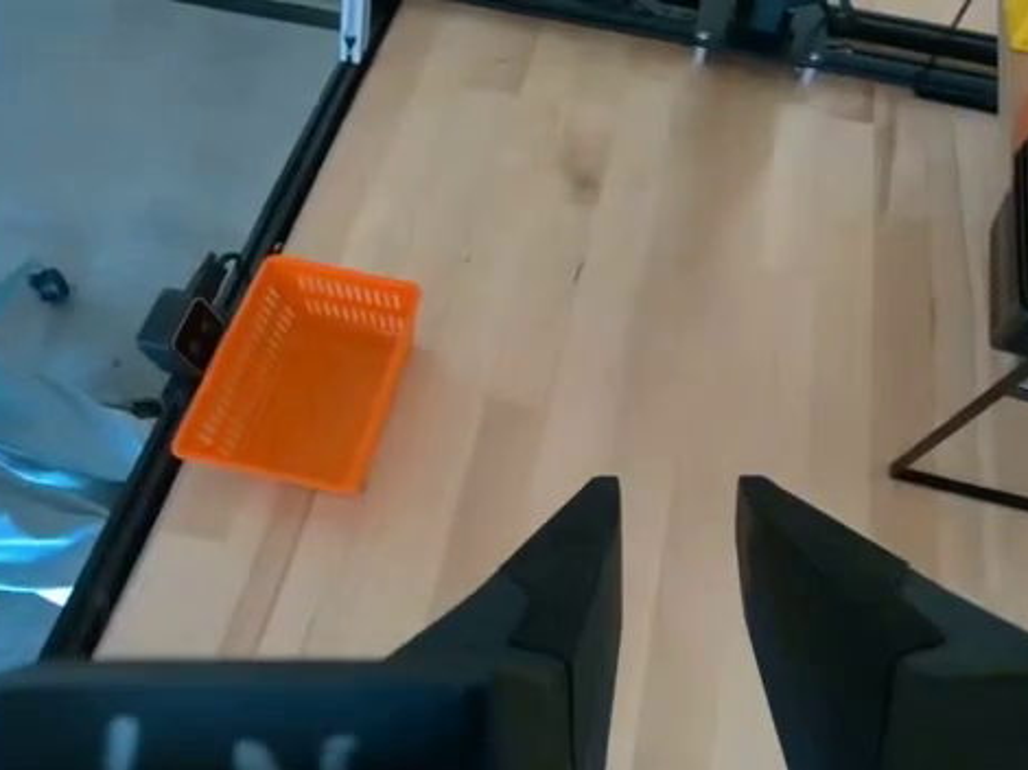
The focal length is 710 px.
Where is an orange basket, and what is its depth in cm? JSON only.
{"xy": [289, 405], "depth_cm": 50.0}
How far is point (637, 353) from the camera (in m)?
0.541
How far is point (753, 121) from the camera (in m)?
0.665
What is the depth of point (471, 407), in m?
0.512
